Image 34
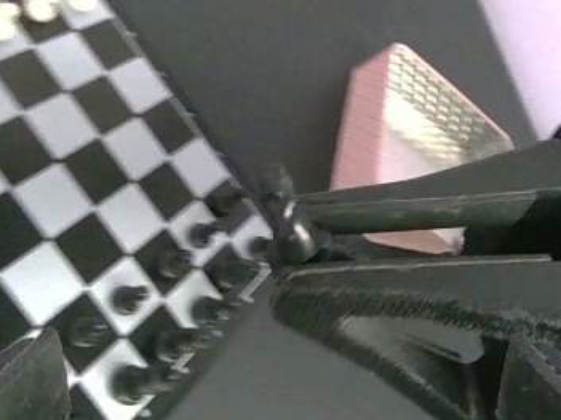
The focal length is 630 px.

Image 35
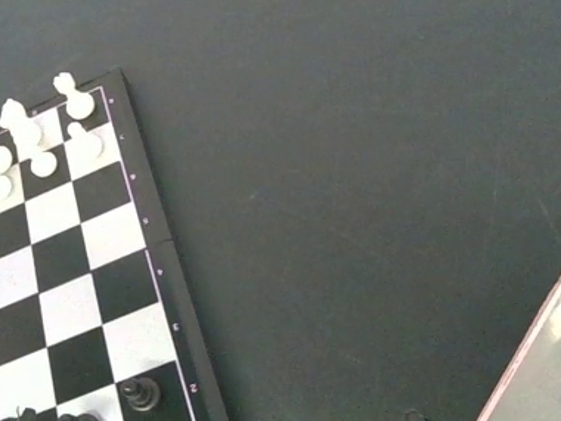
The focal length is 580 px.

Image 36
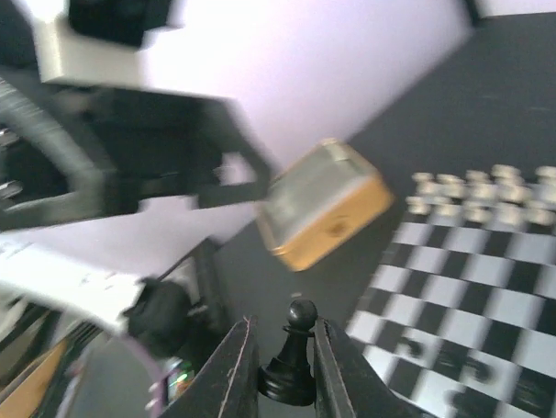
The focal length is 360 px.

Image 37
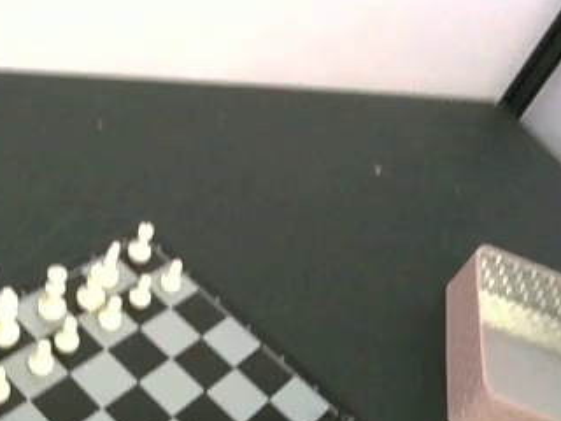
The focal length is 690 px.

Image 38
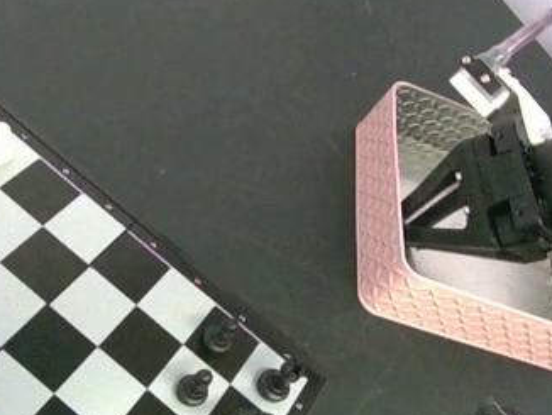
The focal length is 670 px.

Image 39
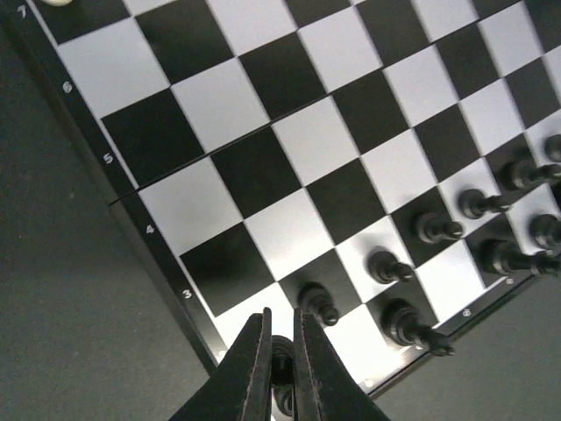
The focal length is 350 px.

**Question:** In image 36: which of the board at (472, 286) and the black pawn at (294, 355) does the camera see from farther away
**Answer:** the board

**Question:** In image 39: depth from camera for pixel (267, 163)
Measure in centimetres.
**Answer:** 15.3 cm

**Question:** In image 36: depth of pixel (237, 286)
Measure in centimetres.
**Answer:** 61.2 cm

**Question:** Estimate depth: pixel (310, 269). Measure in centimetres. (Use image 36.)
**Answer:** 52.4 cm

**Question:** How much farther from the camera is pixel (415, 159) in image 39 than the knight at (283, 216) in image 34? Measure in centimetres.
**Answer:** 2.3 cm

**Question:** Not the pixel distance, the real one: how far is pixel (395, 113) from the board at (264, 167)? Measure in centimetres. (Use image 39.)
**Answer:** 7.1 cm

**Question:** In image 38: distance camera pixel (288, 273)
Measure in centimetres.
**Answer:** 41.3 cm

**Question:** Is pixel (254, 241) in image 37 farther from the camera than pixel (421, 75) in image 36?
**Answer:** no

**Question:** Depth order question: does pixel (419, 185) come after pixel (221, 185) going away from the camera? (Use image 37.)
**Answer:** yes

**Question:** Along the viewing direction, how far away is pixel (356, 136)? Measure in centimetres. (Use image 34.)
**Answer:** 50.9 cm

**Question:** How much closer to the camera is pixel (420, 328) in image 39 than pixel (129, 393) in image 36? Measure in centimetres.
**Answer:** 43.5 cm

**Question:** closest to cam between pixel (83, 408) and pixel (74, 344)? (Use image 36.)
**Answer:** pixel (83, 408)

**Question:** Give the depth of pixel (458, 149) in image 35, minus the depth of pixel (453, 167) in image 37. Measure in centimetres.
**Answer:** -50.8 cm

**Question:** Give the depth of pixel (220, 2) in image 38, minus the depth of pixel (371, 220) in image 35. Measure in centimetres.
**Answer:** 23.7 cm

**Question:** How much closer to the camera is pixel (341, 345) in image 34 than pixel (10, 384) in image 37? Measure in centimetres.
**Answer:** 24.0 cm

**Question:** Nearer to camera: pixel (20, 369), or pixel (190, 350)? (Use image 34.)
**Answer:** pixel (20, 369)

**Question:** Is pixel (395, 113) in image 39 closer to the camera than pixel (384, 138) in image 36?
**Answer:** yes

